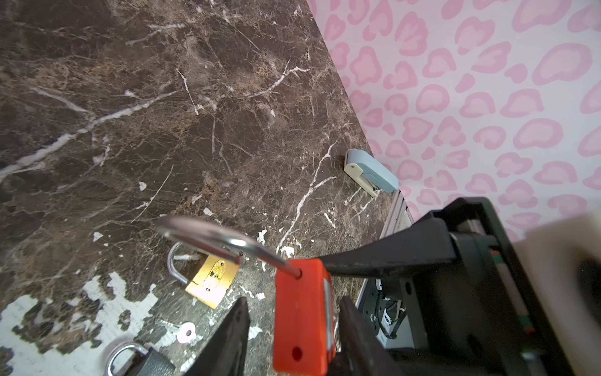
Q: As seen in the frame, on which horizontal side of the fingertips is the brass padlock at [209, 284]?
A: left
Q: To reach the small key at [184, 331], which vertical direction in the picture must the blue-and-white stapler travel?
A: down
Q: Compared with the blue-and-white stapler, is the brass padlock closer to the camera or farther from it?
A: closer
Q: gripper left or right of the small key?
A: right
Q: Quick check: does the blue-and-white stapler need to move right to match the stationary gripper's horizontal position?
A: no
Q: Imagine the robot picked up the small key and placed it at the blue-and-white stapler. Would it have moved the object closer to the camera or farther from the camera?
A: farther
Q: To bring the blue-and-white stapler over to the brass padlock, does the robot need to move it down or up in the image?
A: down
